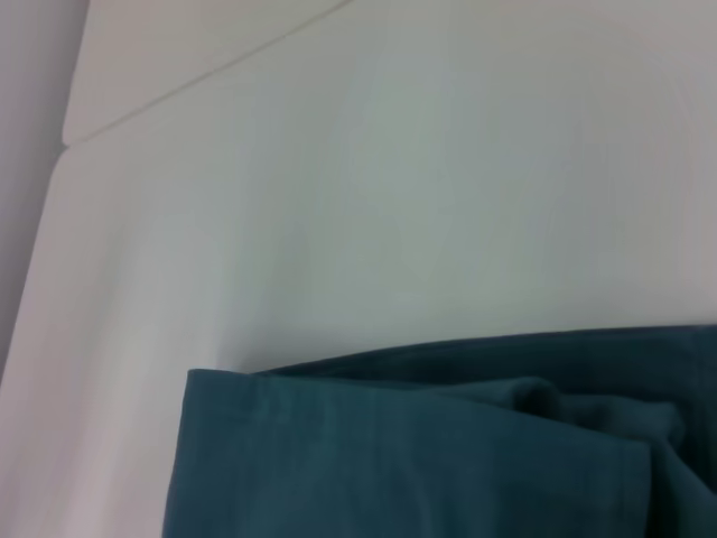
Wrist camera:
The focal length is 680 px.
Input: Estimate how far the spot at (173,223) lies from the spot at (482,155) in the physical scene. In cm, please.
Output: ~26.0 centimeters
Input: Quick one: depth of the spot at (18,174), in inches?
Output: ~28.0 inches
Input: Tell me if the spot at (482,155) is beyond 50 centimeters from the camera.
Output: No
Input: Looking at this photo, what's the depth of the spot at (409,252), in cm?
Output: ~31.2 centimeters
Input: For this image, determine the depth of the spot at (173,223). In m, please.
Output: ~0.479 meters
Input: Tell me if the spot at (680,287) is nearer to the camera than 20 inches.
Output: Yes
